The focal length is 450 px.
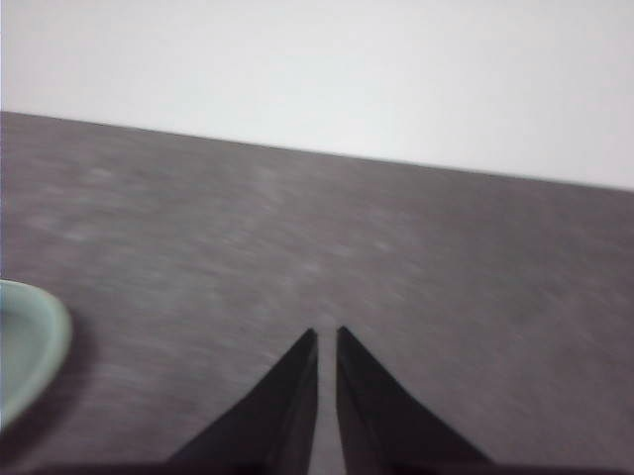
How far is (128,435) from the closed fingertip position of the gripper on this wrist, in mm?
214

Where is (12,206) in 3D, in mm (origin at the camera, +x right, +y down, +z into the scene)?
(-368, -35, 528)

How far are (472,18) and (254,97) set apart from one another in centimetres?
34.3

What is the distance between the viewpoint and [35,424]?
10.89 inches

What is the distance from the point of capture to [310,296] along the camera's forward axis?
407 millimetres

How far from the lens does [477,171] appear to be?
70.1 centimetres

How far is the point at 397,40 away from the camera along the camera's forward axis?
637 mm

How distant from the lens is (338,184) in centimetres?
63.5

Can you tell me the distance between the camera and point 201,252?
46.2 centimetres

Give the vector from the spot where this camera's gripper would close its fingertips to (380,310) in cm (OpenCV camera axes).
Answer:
(4.9, 3.6, 27.2)

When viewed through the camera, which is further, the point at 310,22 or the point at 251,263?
the point at 310,22

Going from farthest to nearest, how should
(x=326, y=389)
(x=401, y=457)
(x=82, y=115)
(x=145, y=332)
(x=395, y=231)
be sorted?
(x=82, y=115) > (x=395, y=231) > (x=145, y=332) > (x=326, y=389) > (x=401, y=457)

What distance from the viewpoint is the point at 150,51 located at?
0.73m

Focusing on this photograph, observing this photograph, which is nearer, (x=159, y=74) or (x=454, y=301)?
(x=454, y=301)

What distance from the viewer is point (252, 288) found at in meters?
0.41

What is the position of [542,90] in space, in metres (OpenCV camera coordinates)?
(0.301, -0.202, 0.622)

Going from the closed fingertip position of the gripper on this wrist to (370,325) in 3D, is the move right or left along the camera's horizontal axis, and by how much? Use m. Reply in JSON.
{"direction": "right", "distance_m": 0.038}

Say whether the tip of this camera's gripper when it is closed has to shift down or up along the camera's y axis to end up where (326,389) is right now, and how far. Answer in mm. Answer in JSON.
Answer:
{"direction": "down", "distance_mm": 79}

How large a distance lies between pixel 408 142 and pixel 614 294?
0.37m

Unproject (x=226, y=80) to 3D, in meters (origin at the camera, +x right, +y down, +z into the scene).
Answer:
(-0.160, -0.253, 0.727)

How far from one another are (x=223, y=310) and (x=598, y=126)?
568 millimetres

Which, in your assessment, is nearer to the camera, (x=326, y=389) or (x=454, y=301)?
(x=326, y=389)

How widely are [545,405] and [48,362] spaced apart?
0.34m

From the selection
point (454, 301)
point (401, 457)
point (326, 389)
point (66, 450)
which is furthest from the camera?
point (454, 301)

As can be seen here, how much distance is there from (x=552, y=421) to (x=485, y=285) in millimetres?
156

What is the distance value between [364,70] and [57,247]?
469mm

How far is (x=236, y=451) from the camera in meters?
0.07
